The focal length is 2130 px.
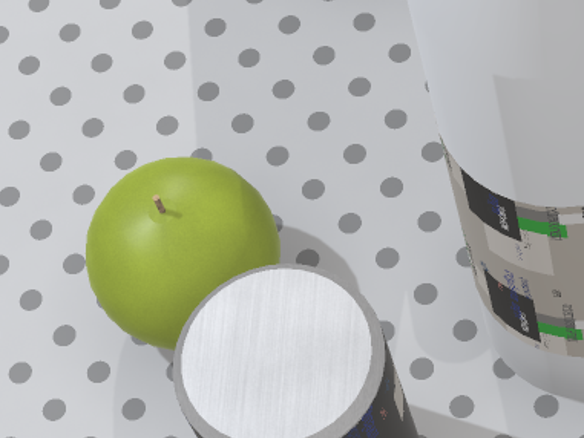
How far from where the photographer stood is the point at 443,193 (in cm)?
87.1

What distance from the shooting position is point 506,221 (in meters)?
0.703

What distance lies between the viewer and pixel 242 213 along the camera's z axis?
2.673 feet

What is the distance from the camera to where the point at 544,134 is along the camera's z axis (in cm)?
64.3

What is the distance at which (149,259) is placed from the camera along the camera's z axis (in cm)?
80.4

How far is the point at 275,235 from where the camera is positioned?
0.829 m

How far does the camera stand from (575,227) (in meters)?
0.694

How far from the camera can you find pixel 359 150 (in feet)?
2.914
